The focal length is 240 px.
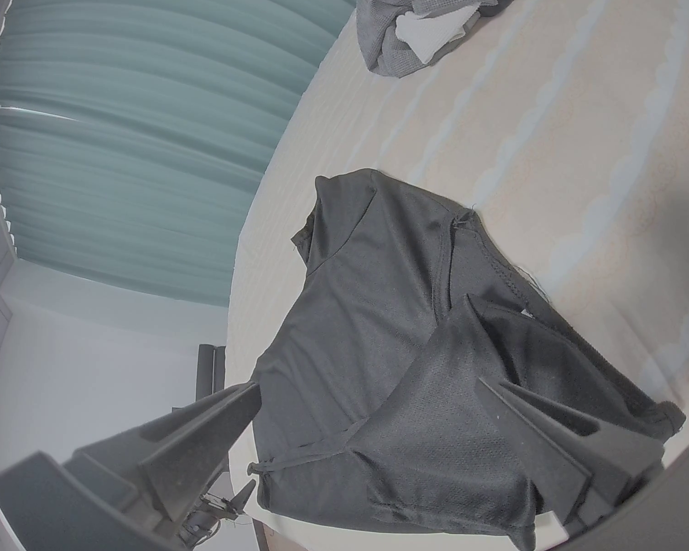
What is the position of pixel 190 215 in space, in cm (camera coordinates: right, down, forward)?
(-117.1, -44.5, 158.6)

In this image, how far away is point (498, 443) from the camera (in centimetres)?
10.4

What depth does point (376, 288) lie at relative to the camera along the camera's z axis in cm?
22.5

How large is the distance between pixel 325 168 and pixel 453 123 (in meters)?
0.283

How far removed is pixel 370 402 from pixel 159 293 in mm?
2661

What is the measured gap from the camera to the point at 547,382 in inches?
3.65

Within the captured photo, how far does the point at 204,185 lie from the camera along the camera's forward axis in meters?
1.453

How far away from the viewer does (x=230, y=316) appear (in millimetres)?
1091

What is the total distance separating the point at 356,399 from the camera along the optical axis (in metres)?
0.218

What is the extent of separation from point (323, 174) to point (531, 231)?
14.97 inches

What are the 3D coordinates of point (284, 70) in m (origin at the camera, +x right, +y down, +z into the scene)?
(-0.356, -1.136, 1.037)

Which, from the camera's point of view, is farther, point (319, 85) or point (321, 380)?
point (319, 85)

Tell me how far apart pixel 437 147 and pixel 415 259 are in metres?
0.111

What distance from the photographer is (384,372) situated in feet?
0.637

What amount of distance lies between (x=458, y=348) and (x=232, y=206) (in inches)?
72.44

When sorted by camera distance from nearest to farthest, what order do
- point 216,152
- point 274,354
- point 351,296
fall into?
point 351,296
point 274,354
point 216,152

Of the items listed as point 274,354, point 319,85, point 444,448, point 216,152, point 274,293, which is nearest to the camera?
point 444,448

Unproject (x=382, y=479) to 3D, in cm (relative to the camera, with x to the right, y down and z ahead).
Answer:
(2.9, 17.3, 16.2)

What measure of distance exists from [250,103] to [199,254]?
4.329 feet

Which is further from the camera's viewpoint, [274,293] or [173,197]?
[173,197]

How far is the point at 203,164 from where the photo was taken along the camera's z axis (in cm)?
133.7

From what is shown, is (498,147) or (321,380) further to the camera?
(321,380)

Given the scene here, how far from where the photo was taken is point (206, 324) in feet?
7.505
